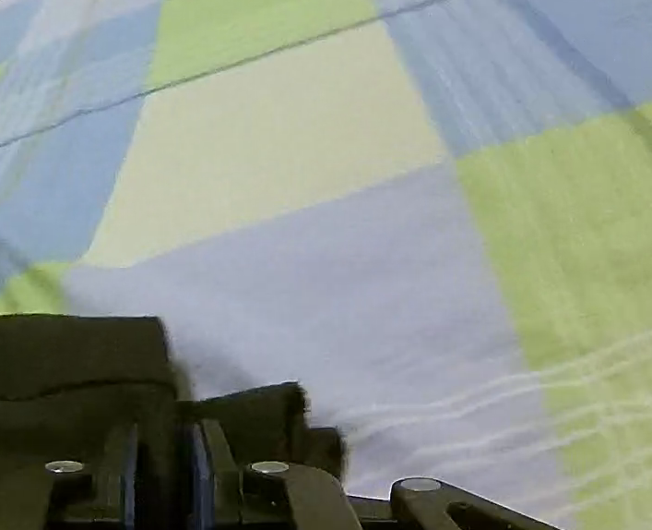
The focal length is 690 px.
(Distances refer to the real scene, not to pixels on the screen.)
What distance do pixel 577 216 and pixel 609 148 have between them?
0.045m

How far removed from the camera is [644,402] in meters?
0.170

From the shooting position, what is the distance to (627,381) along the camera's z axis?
17.6cm

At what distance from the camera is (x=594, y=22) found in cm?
32.9

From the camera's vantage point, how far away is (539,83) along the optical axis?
0.299 meters

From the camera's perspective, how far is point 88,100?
0.407m

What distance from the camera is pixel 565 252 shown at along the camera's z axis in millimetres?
218

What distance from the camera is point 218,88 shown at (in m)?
0.368

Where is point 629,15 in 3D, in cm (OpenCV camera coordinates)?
(16.9, -13.0, 32.6)

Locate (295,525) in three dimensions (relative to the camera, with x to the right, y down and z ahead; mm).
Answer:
(-3, 33, 82)

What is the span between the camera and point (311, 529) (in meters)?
0.079

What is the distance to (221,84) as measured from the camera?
372 millimetres

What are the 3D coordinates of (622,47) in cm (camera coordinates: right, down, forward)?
(15.1, -10.4, 30.6)
